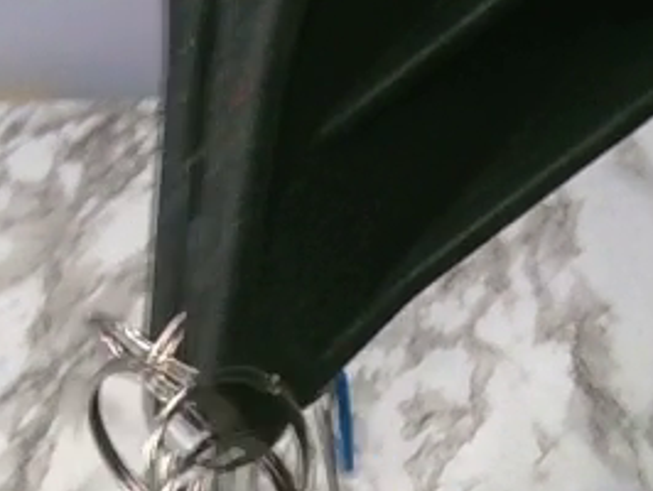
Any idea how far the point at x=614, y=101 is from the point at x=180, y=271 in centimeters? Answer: 5.7 cm
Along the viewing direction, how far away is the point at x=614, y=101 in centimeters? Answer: 12.2 cm
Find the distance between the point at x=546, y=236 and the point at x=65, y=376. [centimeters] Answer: 28.5 cm
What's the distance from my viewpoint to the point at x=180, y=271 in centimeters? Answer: 11.3 cm
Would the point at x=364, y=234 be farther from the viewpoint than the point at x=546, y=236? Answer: no
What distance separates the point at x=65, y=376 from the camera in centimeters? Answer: 53.4 cm
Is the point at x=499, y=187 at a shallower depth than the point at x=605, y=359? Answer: yes
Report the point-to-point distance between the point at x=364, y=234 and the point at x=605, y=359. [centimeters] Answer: 40.0 cm
